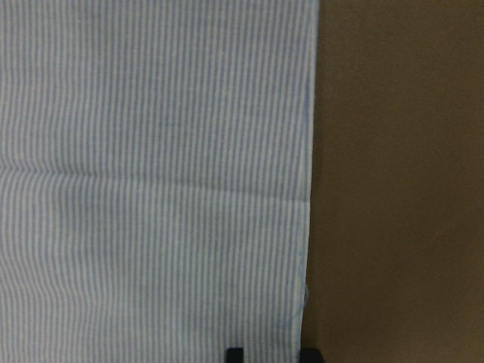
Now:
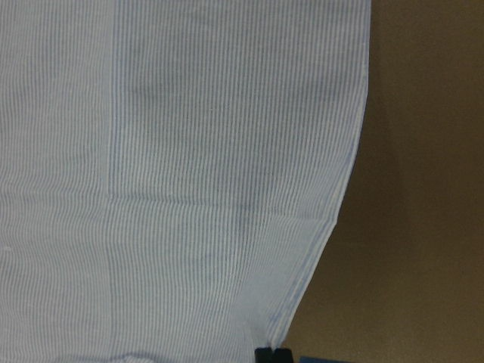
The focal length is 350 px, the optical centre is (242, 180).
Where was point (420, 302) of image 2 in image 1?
[389, 306]
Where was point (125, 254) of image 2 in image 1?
out of view
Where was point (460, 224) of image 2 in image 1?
[446, 198]
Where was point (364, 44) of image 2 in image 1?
out of view
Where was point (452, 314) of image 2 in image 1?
[431, 320]
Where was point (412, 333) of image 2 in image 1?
[377, 348]
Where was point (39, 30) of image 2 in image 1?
out of view
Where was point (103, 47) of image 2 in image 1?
out of view
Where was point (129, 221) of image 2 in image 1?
out of view
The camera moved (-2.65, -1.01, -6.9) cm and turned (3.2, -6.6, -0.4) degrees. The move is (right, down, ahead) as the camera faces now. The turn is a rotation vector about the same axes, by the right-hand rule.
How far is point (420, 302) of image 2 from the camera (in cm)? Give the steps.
Same point in image 1: (389, 306)
Lens distortion: small
Without the rotation = (389, 306) rotated by (-3.2, 6.6, 0.4) degrees = (442, 338)
Disparity in y = 338 - 302 = 36 px
Pixels from centre = 338 - 180 = 158 px
Depth = (focal length · move down - pixels from centre · move ahead) / disparity = (350 · (-1.01) - 158 · (-6.9)) / 36 = (-353.5 - (-1090.2)) / 36 = 736.7 / 36 = 20.5 cm
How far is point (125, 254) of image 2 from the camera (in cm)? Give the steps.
Same point in image 1: out of view, so can't triangulate
Depth ≈ 22.6 cm
